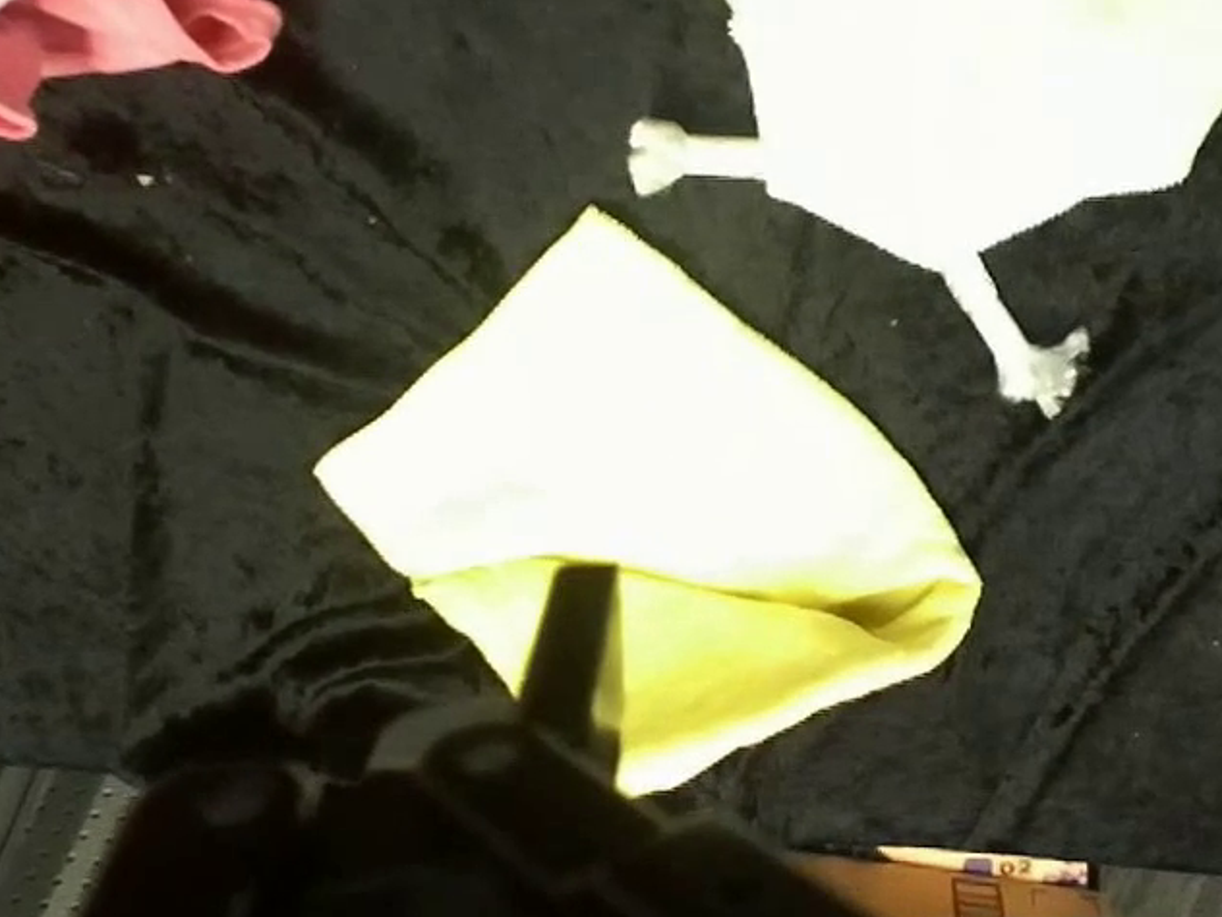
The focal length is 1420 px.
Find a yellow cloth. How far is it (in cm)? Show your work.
Position in the image: (617, 434)
Opposite edges: (478, 331), (829, 707)
Span in pixels = √((829 − 478)² + (707 − 331)²) = 514 px
Actual span ≈ 18.2 cm
Distance from the camera = focal length × actual span ÷ span in pixels = 1420 × 18.2 ÷ 514 = 50.3 cm
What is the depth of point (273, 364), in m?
0.503
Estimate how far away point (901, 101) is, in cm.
36.0
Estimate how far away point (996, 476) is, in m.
0.510
